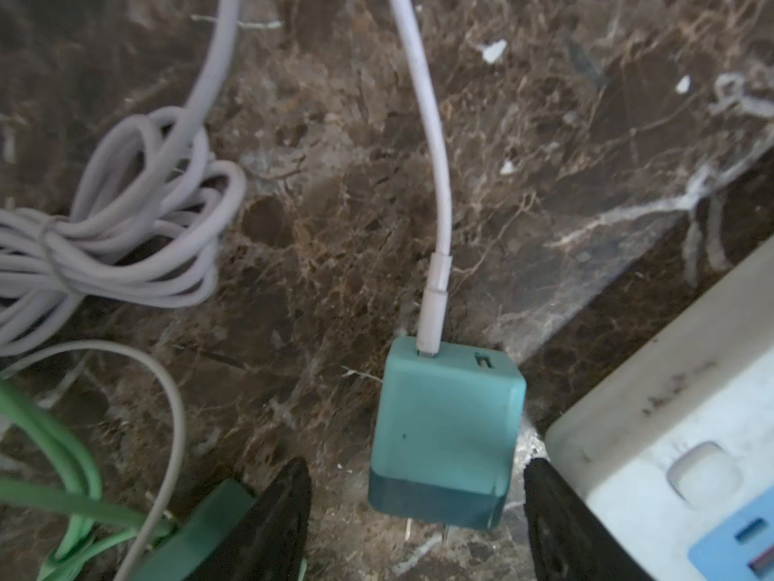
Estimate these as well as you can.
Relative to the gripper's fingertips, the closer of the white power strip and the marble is the white power strip.
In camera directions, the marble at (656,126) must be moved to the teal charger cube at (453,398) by 6 centimetres left, 7 centimetres down and 1 centimetre back.
